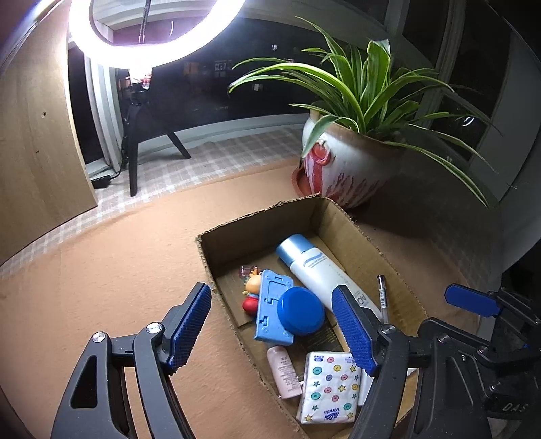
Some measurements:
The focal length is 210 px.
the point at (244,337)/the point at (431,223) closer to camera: The point at (244,337)
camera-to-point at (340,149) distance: 23.5 cm
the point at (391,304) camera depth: 20.8 cm
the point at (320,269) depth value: 22.0 cm
